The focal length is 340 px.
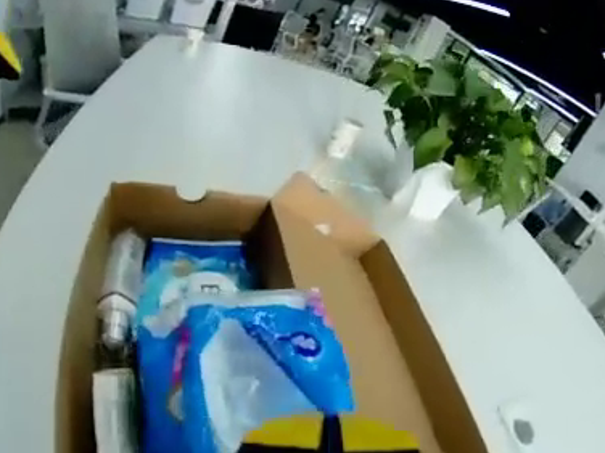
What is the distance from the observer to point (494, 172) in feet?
1.599

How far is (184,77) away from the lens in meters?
0.801

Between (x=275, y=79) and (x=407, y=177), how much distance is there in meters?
0.707

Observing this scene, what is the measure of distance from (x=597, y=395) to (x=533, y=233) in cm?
355.5

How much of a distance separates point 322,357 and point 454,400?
20.8cm

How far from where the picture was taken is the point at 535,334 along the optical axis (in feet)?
1.544

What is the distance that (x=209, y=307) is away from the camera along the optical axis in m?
0.142

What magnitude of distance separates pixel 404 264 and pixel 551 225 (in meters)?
4.267

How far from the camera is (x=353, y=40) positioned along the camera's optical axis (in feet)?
17.663

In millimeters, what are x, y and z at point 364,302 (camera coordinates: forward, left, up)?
(339, -64, -79)

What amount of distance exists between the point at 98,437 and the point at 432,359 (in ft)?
0.957

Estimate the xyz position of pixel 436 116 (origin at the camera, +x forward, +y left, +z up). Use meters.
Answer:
(0.507, -0.217, 0.186)

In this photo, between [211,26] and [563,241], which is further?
[563,241]

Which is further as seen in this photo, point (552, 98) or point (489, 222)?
point (552, 98)

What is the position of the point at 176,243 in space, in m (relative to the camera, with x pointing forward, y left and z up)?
(0.314, 0.123, -0.015)

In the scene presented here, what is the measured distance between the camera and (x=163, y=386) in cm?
12.5

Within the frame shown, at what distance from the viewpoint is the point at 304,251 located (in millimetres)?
300

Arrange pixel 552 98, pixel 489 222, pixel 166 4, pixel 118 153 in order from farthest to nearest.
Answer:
pixel 552 98 > pixel 166 4 > pixel 489 222 > pixel 118 153

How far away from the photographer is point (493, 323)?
1.475 feet

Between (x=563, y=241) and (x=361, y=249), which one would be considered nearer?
(x=361, y=249)

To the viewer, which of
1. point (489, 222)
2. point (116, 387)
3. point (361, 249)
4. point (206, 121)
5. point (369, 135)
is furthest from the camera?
point (369, 135)

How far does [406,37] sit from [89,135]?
7.115m

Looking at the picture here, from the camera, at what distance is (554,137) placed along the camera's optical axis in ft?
15.379
